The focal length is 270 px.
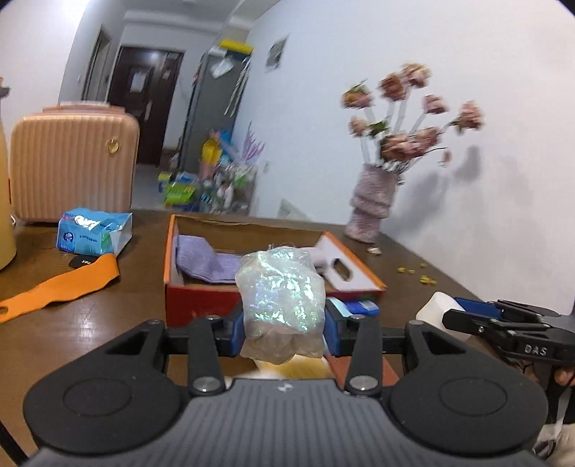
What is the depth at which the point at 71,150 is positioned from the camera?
0.374 m

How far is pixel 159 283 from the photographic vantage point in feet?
1.256

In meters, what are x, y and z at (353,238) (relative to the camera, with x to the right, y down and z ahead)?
(0.209, -0.005, 0.833)

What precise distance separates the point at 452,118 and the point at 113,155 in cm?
98.9

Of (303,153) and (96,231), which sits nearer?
(96,231)

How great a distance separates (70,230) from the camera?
0.356 metres

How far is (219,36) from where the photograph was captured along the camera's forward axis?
3120mm

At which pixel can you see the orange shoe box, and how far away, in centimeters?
(172, 287), 28.1 centimeters

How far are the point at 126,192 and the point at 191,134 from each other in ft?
8.598

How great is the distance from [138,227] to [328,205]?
101.3cm

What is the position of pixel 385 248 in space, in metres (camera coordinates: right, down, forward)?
(0.320, 0.028, 0.836)

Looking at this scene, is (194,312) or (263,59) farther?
(263,59)

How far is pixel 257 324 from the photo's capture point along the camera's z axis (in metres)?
0.125

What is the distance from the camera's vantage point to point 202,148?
2.862m

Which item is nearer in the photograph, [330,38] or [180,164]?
[330,38]

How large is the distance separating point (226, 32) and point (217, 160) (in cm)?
203.0

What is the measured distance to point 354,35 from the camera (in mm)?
1143

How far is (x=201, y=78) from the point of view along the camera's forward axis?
2487 millimetres
